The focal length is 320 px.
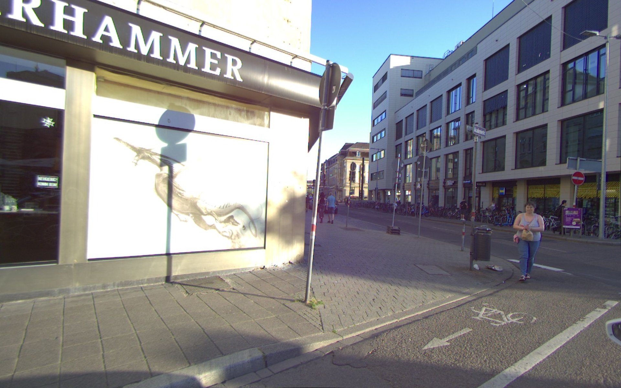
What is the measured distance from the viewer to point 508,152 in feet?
100

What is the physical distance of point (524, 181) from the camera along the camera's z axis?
3072 cm

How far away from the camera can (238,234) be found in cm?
577

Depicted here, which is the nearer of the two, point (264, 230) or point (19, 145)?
point (264, 230)

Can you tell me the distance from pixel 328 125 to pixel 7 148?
8.58 meters

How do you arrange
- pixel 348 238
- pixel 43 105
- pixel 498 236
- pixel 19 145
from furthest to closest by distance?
pixel 498 236 → pixel 348 238 → pixel 19 145 → pixel 43 105

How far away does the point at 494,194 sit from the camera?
115ft

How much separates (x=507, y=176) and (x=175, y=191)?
33.1 m

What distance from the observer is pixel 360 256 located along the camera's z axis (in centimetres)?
777

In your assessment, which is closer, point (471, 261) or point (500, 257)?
point (471, 261)

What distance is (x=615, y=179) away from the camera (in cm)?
2210

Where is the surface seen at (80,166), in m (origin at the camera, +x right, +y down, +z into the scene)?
(-3.23, -0.41, 4.43)

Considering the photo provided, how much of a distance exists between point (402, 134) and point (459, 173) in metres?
21.7

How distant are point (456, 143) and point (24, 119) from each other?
142ft

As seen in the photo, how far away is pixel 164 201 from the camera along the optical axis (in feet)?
16.3

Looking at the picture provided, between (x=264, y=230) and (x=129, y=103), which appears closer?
(x=129, y=103)

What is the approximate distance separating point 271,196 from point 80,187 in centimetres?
298

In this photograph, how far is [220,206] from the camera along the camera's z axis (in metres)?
5.56

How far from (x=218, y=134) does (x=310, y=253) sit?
3514mm

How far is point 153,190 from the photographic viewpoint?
4894mm

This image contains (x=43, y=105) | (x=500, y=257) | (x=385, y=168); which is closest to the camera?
(x=43, y=105)

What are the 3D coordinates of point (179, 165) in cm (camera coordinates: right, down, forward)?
(-214, -48, 510)

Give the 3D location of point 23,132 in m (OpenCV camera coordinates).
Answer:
(-6.92, -1.47, 7.61)
